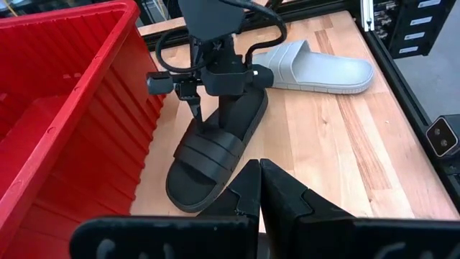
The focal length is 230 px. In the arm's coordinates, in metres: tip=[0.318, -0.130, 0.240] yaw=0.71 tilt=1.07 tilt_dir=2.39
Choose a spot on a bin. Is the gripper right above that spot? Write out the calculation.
Bin: at (80, 110)
Spot straight below the gripper: below the picture
Offset right in the picture ≈ -0.212 m
Offset up in the picture ≈ 0.146 m
Picture right, in the arm's axes = (cos(yaw), sin(yaw)) = (cos(0.71), sin(0.71)) = (0.758, 0.652)
Picture up, in the arm's axes = (-sin(yaw), cos(yaw)) = (-0.652, 0.758)
Move = offset right × picture right + offset up × picture up = -0.212 × (0.758, 0.652) + 0.146 × (-0.652, 0.758) = (-0.256, -0.028) m
Target = tip + move = (0.318, -0.130) + (-0.256, -0.028) = (0.062, -0.158) m
Length of the move = √((-0.256)² + (-0.028)²) = 0.258 m
Lined up (within 0.02 m)? 0.258 ≥ 0.02, so no
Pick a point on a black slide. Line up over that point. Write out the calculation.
Black slide: at (210, 150)
Spot straight below the gripper: below the picture
Offset right in the picture ≈ -0.083 m
Offset up in the picture ≈ 0.157 m
Picture right, in the arm's axes = (cos(yaw), sin(yaw)) = (cos(0.71), sin(0.71)) = (0.758, 0.652)
Picture up, in the arm's axes = (-sin(yaw), cos(yaw)) = (-0.652, 0.758)
Move = offset right × picture right + offset up × picture up = -0.083 × (0.758, 0.652) + 0.157 × (-0.652, 0.758) = (-0.165, 0.065) m
Target = tip + move = (0.318, -0.130) + (-0.165, 0.065) = (0.153, -0.065) m
Length of the move = √((-0.165)² + 0.065²) = 0.177 m
Lined up to begin with (within 0.02 m)? 0.177 ≥ 0.02, so no
